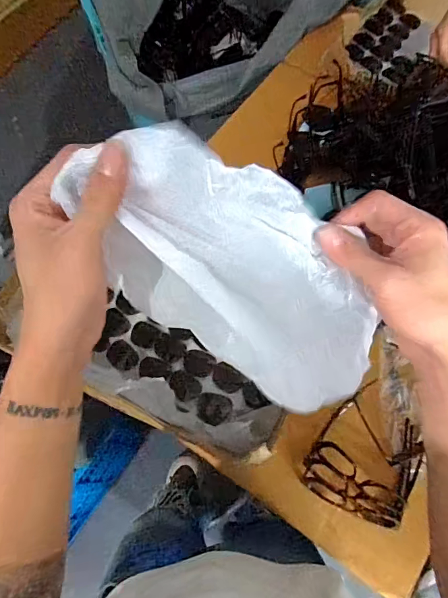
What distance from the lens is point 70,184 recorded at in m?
0.248

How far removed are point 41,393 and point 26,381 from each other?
0.012 metres

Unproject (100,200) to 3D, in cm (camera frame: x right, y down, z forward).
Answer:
(-7.0, -5.6, 23.9)

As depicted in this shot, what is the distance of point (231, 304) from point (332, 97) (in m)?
0.713

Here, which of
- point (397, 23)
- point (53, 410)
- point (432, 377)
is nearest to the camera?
point (53, 410)

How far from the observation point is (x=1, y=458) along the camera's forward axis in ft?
0.863

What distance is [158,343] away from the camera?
2.135ft

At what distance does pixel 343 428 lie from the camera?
0.622m

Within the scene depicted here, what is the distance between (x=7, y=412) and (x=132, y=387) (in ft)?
1.004

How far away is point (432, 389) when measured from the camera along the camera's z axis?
30.5 cm

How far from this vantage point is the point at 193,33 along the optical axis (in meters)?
1.180

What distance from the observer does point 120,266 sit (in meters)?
0.310

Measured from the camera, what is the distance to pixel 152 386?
585 mm

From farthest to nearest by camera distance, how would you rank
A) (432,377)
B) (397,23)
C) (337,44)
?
(397,23) → (337,44) → (432,377)

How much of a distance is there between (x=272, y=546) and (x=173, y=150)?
3.242 feet

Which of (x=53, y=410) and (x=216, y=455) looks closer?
(x=53, y=410)

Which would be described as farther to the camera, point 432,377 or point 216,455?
point 216,455

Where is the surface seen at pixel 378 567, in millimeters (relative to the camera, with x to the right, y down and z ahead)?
(205, 358, 557)

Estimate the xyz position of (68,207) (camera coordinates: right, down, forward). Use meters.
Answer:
(-0.094, -0.055, 0.253)

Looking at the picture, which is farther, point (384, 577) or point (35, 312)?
point (384, 577)

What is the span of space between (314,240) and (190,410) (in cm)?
39.1

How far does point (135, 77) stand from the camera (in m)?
0.937

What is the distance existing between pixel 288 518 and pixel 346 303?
415 millimetres
